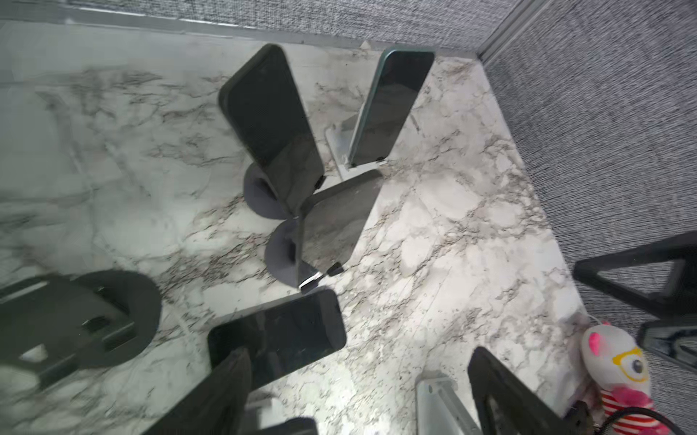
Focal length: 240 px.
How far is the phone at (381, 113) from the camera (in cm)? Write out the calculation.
Real span ≈ 14.2 cm
Opposite edges: (359, 164), (411, 49)
Span in the image = √((411 - 359)² + (164 - 49)²) = 126 px
Depth = focal length · real span / span in the image = 240 · 14.2 / 126 = 27.0 cm
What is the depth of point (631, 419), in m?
0.404
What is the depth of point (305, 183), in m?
0.278
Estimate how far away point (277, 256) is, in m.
0.305
